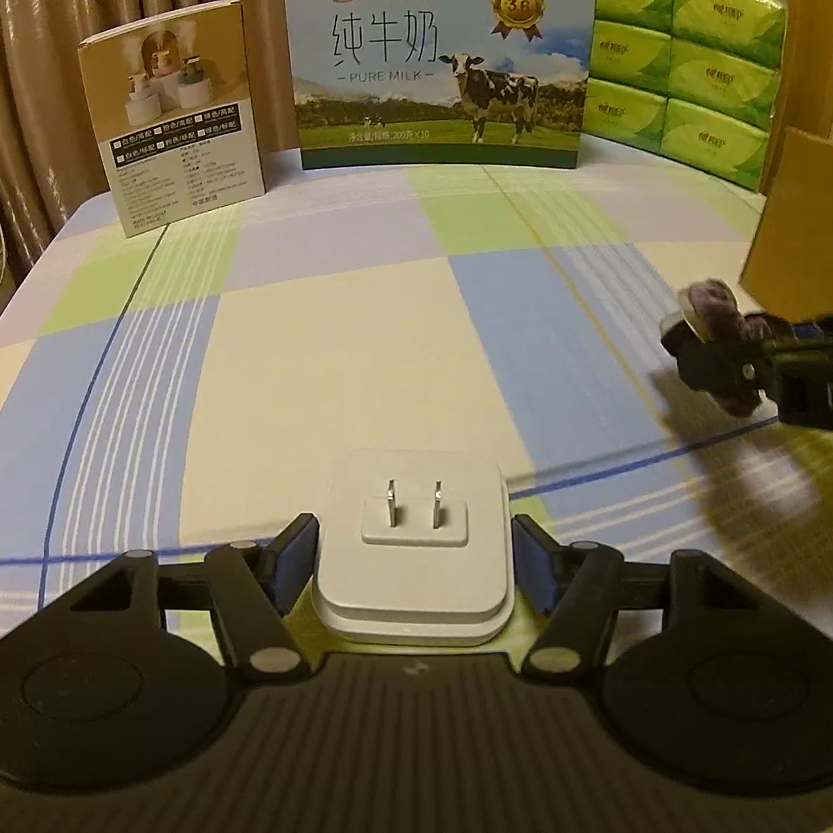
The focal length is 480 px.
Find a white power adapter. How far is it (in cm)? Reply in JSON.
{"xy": [416, 562], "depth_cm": 12.4}
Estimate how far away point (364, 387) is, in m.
0.220
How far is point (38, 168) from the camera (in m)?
0.866
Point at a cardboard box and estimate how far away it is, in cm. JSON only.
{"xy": [166, 88], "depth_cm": 26.5}
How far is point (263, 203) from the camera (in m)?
0.359
